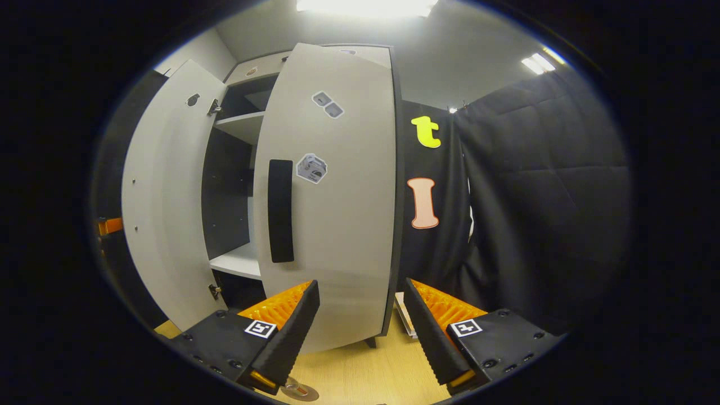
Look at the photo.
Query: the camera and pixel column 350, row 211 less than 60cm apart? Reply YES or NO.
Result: YES
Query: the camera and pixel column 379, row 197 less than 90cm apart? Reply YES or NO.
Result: YES
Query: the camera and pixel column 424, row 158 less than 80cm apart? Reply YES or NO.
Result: NO
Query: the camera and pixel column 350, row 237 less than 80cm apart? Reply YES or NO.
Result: YES
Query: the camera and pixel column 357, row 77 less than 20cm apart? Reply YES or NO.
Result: NO
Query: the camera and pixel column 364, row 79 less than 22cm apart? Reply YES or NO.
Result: NO
